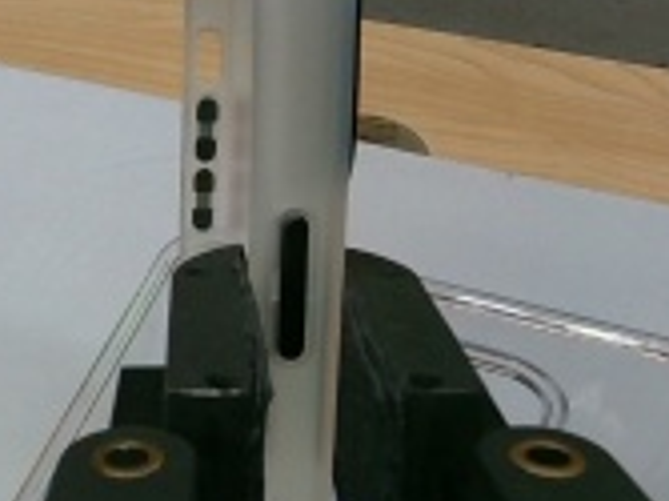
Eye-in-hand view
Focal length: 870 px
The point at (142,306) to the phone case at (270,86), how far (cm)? I get 16.9 centimeters.
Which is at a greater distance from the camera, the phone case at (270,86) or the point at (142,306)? It's the point at (142,306).
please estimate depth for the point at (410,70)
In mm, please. About 352 millimeters.
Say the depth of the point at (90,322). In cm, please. I'd say 24.0 centimeters.
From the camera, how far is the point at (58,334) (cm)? Close to 23.7 centimeters.
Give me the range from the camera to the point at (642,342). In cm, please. The camera is 24.0 centimeters from the point at (642,342).
